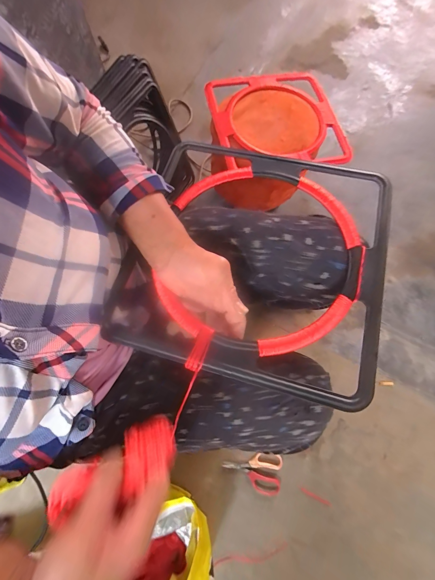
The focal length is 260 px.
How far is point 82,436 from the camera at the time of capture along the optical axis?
29.9cm

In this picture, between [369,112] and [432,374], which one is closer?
[432,374]

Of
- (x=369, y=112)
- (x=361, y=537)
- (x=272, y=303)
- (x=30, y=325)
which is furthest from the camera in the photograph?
(x=369, y=112)

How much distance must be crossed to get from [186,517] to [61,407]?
1.318ft

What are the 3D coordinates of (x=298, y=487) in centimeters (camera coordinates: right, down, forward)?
(20.0, 48.7, 64.6)

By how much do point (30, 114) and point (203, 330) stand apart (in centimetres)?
27.3

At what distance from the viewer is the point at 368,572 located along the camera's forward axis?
2.009 feet

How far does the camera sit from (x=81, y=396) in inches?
10.87

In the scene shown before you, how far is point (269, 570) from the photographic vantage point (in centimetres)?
60.3

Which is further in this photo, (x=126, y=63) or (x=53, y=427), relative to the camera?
(x=126, y=63)

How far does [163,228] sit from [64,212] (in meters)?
0.099

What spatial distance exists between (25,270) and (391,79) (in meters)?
1.618

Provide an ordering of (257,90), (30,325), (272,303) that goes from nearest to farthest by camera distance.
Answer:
(30,325)
(272,303)
(257,90)

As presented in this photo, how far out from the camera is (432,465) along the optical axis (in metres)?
0.671

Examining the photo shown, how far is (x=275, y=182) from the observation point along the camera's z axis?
28.47 inches

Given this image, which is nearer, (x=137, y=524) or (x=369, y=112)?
(x=137, y=524)

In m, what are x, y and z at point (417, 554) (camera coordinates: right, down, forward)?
(0.481, 0.634, 0.627)

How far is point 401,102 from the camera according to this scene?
111.1 cm

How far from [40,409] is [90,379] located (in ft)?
0.176

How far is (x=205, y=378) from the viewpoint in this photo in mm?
345

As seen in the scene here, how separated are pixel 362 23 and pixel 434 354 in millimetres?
1610

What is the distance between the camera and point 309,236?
34.4 centimetres

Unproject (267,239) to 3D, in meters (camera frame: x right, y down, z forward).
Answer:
(0.067, -0.067, 0.346)
